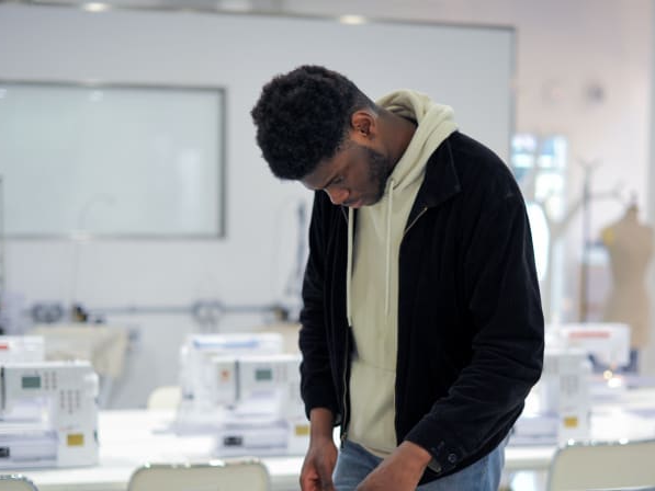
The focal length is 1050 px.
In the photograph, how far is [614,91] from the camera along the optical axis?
302 inches

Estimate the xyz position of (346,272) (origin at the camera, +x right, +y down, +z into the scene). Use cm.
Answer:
(3, 4, 170)

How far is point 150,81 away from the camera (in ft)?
19.7

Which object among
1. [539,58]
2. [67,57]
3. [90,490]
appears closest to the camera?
[90,490]

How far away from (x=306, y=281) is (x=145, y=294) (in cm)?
435

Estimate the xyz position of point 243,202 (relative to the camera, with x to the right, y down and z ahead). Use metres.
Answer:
(-0.49, -0.25, 6.15)

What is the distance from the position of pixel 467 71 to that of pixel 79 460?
392 cm

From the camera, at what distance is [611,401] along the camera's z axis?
4267 millimetres

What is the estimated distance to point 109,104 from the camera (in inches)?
236

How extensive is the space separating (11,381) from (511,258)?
225 cm

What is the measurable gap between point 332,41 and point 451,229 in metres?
4.81

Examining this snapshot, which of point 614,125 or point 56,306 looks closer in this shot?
point 56,306

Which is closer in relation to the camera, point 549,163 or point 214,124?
point 214,124

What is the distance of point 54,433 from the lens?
10.9 ft

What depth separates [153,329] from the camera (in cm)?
612

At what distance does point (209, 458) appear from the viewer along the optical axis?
11.3 feet

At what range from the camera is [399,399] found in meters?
1.61

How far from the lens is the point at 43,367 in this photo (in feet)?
11.0

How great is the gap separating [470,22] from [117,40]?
2438 mm

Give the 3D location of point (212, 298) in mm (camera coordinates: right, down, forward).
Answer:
(-671, 310, 6149)

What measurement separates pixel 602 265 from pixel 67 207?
380 cm

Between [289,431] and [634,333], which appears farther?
[634,333]

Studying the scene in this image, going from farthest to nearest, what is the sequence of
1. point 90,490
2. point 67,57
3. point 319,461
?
point 67,57, point 90,490, point 319,461
